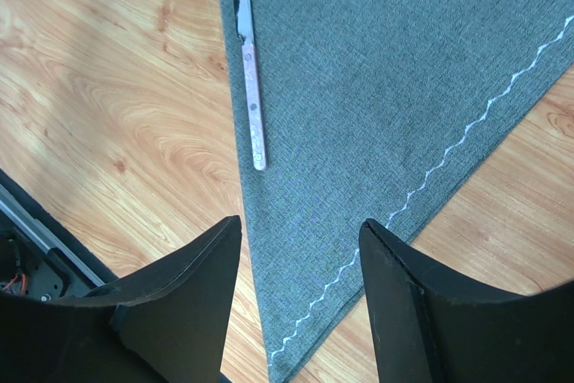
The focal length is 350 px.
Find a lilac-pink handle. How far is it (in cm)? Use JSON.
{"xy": [247, 49], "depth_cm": 32.4}
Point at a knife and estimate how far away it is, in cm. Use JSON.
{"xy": [254, 109], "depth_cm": 32.4}
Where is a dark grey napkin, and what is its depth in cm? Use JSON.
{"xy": [406, 75], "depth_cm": 27.9}
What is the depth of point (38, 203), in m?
0.45
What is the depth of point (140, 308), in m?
0.06
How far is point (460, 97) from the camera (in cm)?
26.5
